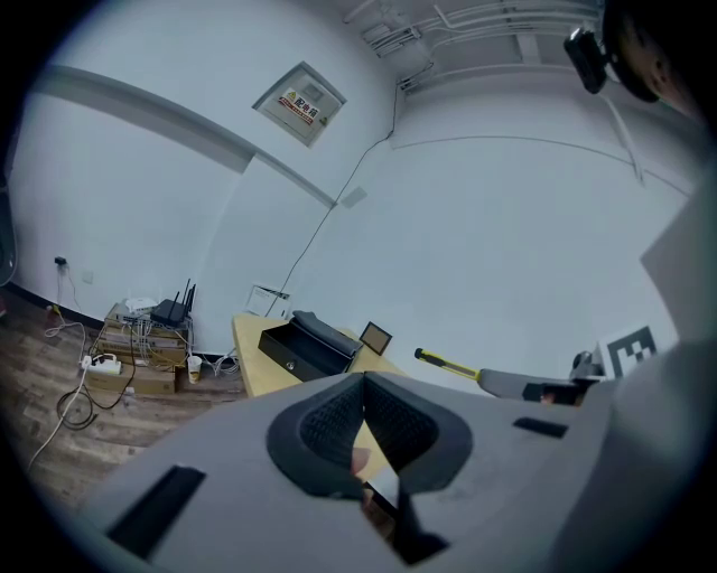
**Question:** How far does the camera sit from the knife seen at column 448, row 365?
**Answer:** 20.0 cm.

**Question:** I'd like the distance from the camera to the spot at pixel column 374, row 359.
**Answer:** 69.8 cm.

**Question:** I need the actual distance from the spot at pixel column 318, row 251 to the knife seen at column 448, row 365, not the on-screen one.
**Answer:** 125.1 cm.

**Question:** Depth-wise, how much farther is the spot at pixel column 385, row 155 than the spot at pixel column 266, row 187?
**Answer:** 27.3 cm.

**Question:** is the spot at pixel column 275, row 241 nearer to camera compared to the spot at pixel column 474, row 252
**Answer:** Nope.

